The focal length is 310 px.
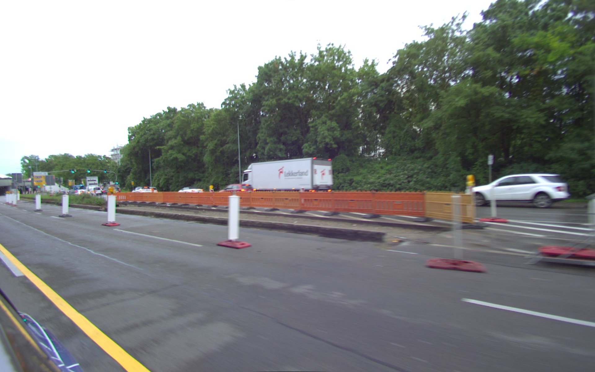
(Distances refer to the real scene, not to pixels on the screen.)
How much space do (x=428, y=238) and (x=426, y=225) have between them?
4.67 ft

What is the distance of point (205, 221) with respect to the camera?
14622mm

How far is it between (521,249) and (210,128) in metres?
45.7

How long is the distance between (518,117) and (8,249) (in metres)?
25.7

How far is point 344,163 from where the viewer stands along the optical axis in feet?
103

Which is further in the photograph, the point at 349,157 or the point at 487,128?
the point at 349,157

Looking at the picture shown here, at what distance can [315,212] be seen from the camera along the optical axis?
52.0 ft

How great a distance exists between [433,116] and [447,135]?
1704 mm

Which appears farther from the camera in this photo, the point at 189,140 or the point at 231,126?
the point at 189,140

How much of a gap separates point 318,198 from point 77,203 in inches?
1134

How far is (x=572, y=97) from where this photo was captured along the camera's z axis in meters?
18.1

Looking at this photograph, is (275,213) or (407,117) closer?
(275,213)

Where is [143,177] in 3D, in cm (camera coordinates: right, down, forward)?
(-3526, -173, 7301)

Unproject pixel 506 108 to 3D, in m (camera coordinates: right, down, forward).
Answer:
(14.02, -4.88, 20.28)

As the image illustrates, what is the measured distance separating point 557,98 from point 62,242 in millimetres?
25171

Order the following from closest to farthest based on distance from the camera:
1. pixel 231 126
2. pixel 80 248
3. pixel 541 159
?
pixel 80 248 < pixel 541 159 < pixel 231 126

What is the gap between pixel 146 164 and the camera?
70845 millimetres

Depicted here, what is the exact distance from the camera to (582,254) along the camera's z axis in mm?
5367

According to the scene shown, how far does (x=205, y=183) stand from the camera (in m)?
50.6

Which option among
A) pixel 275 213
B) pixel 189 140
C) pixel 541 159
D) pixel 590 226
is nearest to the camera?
pixel 590 226

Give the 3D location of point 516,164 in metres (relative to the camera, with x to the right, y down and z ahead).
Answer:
(14.81, -1.31, 20.50)

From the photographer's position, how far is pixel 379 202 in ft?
42.4

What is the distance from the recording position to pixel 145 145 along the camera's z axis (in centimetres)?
6495
